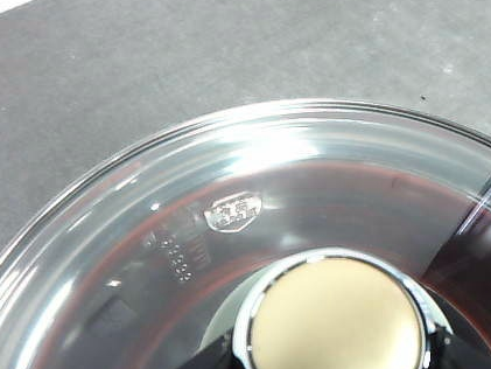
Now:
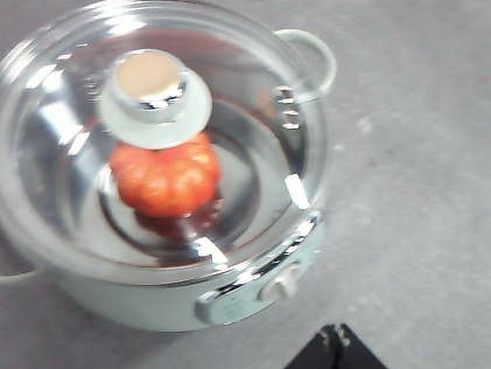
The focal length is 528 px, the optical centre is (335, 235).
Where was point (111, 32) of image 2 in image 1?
[230, 169]
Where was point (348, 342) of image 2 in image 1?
on the gripper
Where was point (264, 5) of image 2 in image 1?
[429, 105]
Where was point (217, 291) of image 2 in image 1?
out of view
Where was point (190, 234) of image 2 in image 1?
out of view
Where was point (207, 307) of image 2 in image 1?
out of view
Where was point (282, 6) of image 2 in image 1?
[456, 106]
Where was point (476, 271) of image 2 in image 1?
out of view
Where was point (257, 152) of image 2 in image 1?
hidden
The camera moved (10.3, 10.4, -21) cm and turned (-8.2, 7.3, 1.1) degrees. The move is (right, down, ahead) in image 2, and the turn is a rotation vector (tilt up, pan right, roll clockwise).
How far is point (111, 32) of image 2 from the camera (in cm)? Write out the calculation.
Match in image 1: (230, 169)
Lens distortion: small
With the camera's turn undone = (230, 169) rotated by (8.2, -7.3, -1.1) degrees = (151, 89)
Parallax in y = 89 − 32 = 57 px
Pixels from centre = 89 − 235 = -146 px
Depth = (focal length × move down − pixels from centre × move ahead) / parallax = (528 × 10.4 − (-146) × (-21)) / 57 = (5491.2 − 3066) / 57 = 2425.2 / 57 = 42.5 cm
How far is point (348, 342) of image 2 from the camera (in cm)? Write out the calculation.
Match in image 1: it moves with the camera, so can't triangulate
Depth ≈ 11.8 cm
